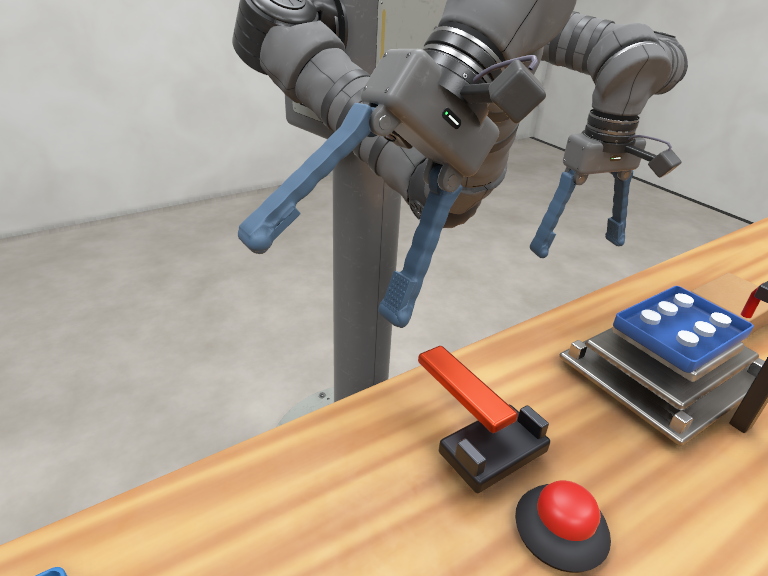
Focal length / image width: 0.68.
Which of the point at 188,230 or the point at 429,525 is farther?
the point at 188,230

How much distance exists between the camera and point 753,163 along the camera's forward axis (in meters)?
3.138

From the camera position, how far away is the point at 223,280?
7.923ft

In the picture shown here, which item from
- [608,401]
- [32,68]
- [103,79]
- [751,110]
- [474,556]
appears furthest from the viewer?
[751,110]

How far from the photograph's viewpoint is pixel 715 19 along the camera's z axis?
10.167 feet

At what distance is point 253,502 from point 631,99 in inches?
26.65

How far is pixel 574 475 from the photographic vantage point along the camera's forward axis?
698 mm

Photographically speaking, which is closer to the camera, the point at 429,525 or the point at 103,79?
the point at 429,525

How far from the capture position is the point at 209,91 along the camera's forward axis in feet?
9.319

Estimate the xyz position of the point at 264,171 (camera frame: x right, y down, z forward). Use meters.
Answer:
(-0.731, -0.712, 3.246)

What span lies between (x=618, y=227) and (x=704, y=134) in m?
3.137

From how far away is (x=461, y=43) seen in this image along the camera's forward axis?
0.361 meters

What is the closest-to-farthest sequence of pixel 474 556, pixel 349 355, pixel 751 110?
1. pixel 474 556
2. pixel 349 355
3. pixel 751 110

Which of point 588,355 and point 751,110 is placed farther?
point 751,110

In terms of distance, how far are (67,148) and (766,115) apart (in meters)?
3.761

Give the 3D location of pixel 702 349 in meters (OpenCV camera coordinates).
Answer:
(0.472, 0.091, 0.787)

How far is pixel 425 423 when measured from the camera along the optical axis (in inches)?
29.95

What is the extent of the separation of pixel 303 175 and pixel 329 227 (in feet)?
8.436

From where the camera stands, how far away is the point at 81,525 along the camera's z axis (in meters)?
0.608

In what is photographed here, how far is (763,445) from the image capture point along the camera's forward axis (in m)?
0.757

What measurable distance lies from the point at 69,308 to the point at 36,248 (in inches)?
24.01

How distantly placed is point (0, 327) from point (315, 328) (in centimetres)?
121.7

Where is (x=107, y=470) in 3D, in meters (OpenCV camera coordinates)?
(-0.808, 0.533, 1.551)
